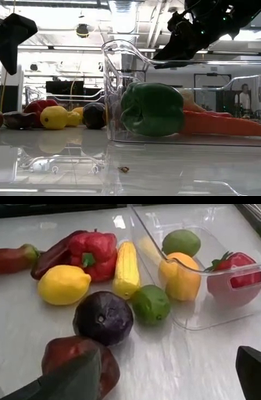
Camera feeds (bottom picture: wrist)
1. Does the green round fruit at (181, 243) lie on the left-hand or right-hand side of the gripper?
right
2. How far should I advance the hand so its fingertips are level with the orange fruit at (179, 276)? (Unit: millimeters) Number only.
209
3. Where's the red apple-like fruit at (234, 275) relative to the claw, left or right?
right
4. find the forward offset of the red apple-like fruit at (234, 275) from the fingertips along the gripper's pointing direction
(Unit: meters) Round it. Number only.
0.16
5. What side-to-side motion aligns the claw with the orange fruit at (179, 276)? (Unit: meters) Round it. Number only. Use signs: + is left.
-0.03
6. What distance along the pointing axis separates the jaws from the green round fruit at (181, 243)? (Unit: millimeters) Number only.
315
